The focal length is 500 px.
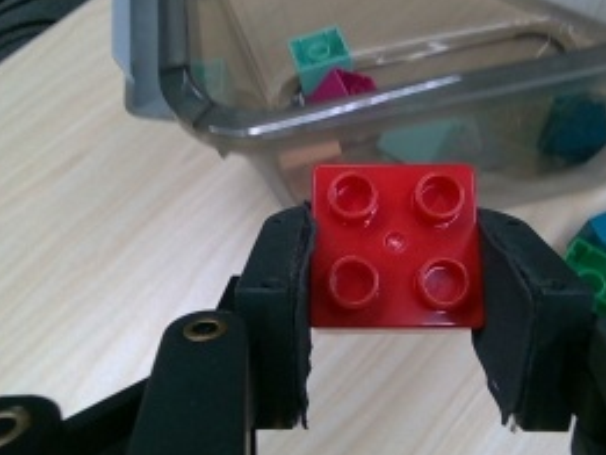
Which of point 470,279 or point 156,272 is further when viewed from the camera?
point 156,272

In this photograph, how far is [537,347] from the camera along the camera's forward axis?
72mm

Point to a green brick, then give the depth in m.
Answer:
(321,56), 0.291 m

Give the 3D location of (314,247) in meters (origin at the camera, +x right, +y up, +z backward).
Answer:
(0.002, -0.004, -0.094)

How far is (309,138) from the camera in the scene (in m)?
0.15

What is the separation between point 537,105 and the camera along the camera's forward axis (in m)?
0.17

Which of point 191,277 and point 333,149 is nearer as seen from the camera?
point 333,149

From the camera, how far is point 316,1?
13.80 inches

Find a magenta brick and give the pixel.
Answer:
(342,87)

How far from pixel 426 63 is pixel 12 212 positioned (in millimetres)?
267

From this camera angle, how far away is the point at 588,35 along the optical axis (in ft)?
0.98

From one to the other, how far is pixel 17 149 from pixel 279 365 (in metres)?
0.32

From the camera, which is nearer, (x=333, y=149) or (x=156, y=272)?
(x=333, y=149)

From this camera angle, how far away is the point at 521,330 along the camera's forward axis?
0.07 m

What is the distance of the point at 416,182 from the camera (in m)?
0.10

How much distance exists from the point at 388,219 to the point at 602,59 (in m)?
0.10

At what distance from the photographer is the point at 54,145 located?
33.1 centimetres

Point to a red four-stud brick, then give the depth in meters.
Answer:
[395,247], 0.096 meters

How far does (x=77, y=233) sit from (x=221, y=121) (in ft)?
0.60

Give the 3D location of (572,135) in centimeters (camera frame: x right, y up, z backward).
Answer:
(10.9, 3.7, -19.5)
